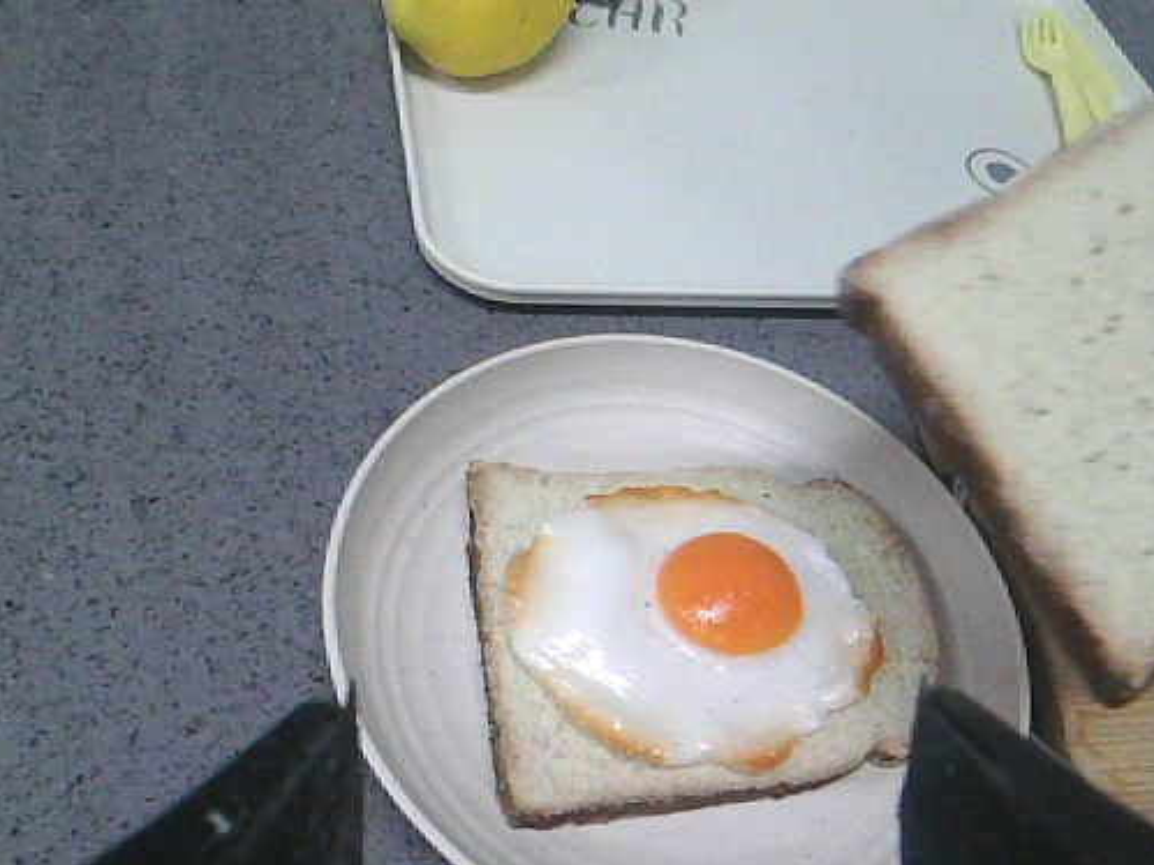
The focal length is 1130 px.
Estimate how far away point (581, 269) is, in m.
0.42
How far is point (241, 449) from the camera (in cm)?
34.3
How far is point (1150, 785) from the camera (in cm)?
32.5
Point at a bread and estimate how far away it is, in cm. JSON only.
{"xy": [1122, 345], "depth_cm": 21.2}
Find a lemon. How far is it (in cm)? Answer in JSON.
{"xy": [470, 40], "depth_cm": 44.4}
